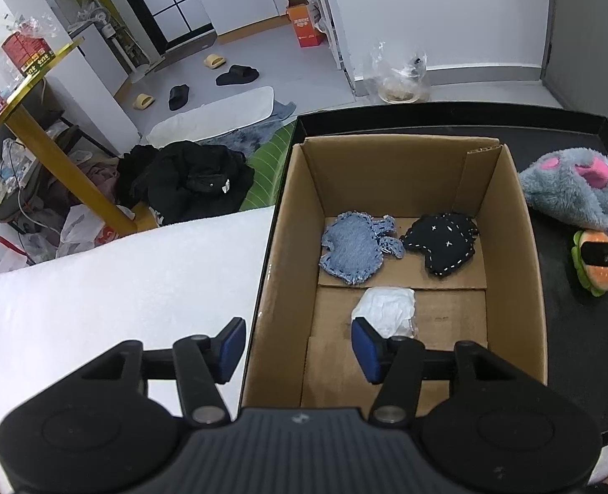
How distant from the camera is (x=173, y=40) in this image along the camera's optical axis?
216.1 centimetres

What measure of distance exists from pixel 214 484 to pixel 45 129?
4.666 ft

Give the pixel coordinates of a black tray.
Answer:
(570,347)

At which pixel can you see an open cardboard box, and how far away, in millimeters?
(507, 239), 170 millimeters

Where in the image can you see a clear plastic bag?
(399,76)

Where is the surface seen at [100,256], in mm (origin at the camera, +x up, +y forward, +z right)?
(-13, 361, -282)

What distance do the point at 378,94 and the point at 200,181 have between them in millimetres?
686

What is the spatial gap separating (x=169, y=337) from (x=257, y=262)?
11.8 centimetres

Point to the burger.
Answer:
[601,276]

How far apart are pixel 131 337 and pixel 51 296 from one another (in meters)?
0.220

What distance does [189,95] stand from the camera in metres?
1.515

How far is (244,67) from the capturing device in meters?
1.366

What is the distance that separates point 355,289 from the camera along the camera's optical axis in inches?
9.56

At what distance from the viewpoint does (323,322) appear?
0.237 m

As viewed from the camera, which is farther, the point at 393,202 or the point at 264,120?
the point at 264,120

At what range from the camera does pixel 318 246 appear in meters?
0.252

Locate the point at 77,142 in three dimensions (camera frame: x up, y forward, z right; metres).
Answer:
(0.468, 1.046, -1.002)

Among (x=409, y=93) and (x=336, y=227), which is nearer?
(x=336, y=227)

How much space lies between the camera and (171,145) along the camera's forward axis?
2.843ft

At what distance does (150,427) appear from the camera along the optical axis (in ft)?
0.164
